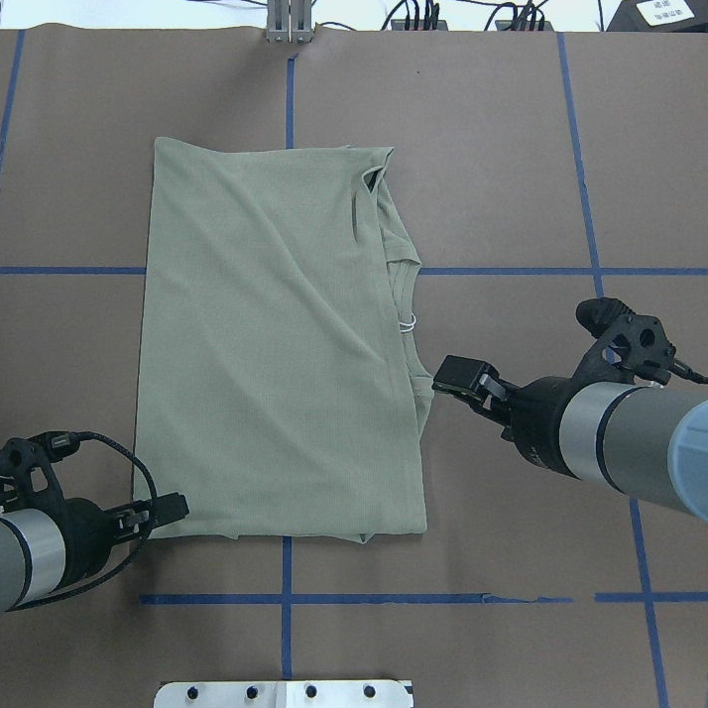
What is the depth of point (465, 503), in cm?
79.5
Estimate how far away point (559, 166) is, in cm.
97.0
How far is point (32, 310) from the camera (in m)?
0.87
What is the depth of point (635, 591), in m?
0.76
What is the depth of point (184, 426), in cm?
80.8
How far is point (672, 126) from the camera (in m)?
0.98
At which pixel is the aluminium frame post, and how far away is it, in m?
(289, 20), 0.990 m
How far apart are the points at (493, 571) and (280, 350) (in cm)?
35.3
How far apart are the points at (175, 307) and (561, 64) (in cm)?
67.2
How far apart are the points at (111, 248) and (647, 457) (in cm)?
69.6
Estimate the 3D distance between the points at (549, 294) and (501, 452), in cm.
22.3
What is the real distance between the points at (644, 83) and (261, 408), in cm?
74.3
